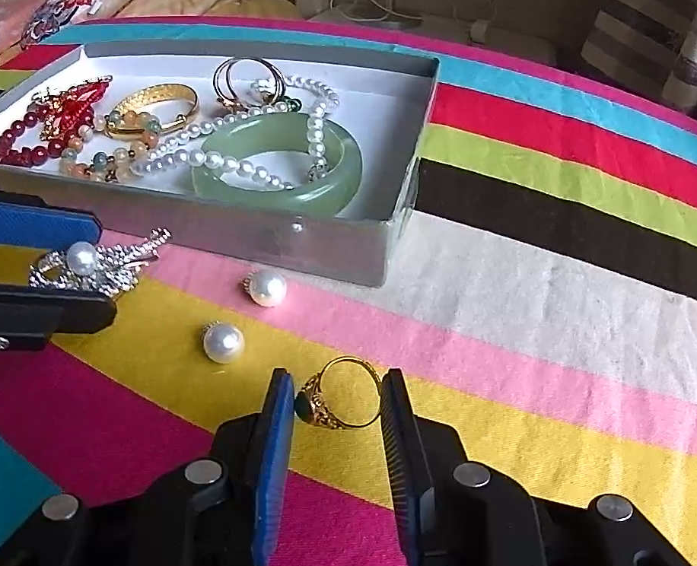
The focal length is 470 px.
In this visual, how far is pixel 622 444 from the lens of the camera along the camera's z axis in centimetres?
13.6

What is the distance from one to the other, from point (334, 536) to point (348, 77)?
265 millimetres

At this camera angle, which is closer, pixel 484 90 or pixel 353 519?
pixel 353 519

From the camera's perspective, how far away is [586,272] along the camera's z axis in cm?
19.0

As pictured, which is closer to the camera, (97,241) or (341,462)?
(341,462)

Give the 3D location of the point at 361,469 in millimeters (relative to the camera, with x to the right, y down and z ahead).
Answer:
(4, 56, 132)

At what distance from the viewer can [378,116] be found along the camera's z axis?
26.8cm

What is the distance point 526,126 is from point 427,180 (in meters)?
0.103

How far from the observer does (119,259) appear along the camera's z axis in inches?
5.86

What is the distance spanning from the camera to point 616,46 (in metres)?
0.566

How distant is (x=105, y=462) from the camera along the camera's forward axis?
5.01 inches

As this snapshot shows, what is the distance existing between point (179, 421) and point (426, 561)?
98 millimetres

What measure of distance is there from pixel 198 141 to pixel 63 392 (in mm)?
159

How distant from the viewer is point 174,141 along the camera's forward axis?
23.7 cm

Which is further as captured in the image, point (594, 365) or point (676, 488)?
point (594, 365)

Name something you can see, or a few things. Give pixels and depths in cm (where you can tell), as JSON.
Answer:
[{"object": "gold ring", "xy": [341, 396]}, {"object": "striped cloth", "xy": [599, 316], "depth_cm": 17.3}]

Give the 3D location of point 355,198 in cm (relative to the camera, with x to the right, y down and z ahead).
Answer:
(0.3, -3.9, 21.4)

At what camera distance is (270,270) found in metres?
0.185
